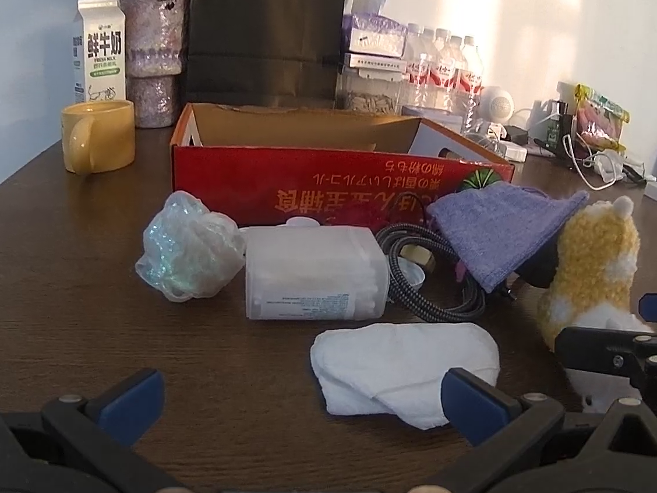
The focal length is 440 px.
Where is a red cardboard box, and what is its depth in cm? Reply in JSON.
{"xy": [262, 166], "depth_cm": 34.8}
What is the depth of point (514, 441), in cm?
7.3
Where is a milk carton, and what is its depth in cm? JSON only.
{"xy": [101, 21], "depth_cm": 54.5}
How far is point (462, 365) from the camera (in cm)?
22.2
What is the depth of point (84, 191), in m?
0.428
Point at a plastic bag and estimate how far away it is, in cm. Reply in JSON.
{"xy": [194, 247], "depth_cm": 24.7}
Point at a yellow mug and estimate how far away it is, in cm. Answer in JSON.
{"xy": [97, 132], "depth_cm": 44.9}
